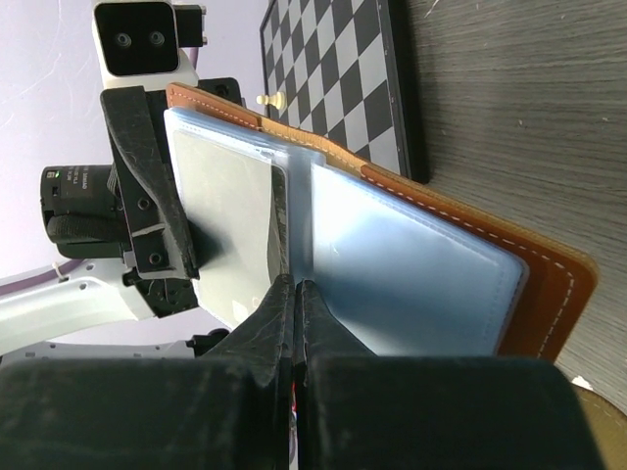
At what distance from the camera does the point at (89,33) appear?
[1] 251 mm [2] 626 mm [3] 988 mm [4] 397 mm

[2]

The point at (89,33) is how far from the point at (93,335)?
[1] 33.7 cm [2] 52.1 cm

[2]

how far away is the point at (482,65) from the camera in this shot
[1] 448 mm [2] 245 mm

[2]

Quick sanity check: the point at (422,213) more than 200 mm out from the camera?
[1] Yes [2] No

[2]

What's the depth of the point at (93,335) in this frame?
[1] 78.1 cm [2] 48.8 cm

[1]

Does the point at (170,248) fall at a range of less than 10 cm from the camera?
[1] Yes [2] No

[2]

